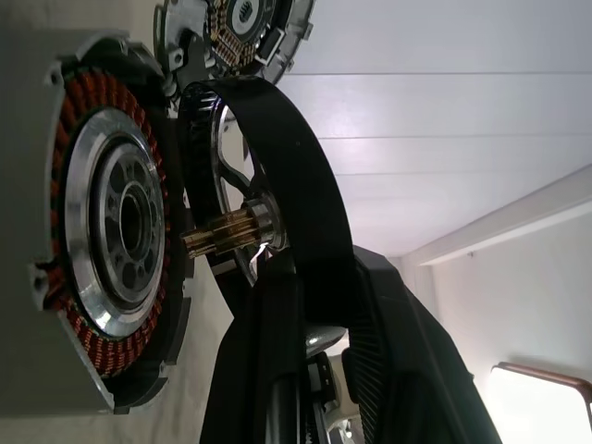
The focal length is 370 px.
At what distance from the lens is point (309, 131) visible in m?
0.087

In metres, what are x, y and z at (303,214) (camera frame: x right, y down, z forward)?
(0.002, -0.003, 0.081)

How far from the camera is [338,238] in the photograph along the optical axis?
0.267 feet

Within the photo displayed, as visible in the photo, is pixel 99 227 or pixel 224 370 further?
pixel 99 227

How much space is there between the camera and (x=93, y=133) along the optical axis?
0.100 m

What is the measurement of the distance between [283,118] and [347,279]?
4.1 centimetres

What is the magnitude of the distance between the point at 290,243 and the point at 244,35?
0.140m

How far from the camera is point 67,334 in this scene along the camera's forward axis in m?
0.086

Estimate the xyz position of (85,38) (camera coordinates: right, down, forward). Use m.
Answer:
(-0.050, -0.046, 0.088)

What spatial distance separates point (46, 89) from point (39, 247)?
3.5 centimetres

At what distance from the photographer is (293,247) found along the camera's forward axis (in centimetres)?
8.1

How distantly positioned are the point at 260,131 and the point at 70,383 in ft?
0.258

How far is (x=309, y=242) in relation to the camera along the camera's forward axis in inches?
3.17

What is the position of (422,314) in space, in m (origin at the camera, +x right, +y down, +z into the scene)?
(0.024, 0.017, 0.069)

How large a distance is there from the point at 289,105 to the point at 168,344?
4.08 inches

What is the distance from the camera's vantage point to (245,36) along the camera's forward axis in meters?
0.179

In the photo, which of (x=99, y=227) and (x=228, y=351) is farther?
(x=99, y=227)

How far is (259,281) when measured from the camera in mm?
79

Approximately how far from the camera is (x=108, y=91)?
11.0cm

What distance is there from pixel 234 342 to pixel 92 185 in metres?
0.063
